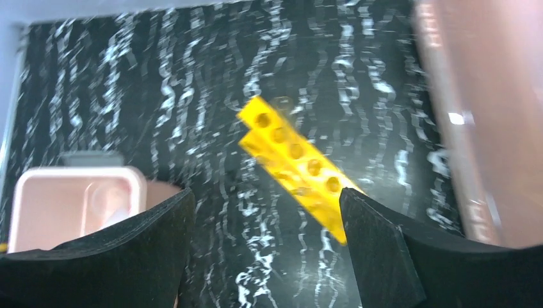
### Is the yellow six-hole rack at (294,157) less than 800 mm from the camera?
Yep

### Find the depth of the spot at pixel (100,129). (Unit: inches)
Roughly 22.0 in

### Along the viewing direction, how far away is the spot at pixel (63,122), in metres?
Roughly 0.586 m

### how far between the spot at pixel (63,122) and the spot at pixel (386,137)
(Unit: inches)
Roughly 25.3 in

